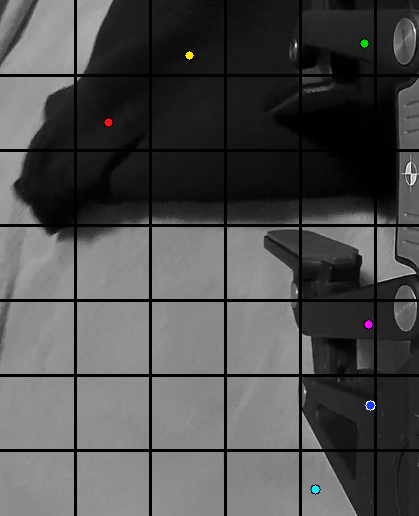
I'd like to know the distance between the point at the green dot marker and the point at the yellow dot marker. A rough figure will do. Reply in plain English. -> Roughly 16 centimetres in a straight line.
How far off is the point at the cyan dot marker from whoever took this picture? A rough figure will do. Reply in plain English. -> That's 15 centimetres.
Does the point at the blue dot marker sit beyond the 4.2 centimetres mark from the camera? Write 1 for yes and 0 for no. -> 1
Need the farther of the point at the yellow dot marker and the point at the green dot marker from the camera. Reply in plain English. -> It's the point at the yellow dot marker.
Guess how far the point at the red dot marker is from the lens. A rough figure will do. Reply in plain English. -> Around 21 centimetres.
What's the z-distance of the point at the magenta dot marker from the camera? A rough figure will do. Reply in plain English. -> It's 8 centimetres away.
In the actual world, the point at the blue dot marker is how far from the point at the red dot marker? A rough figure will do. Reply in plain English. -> Around 19 centimetres.
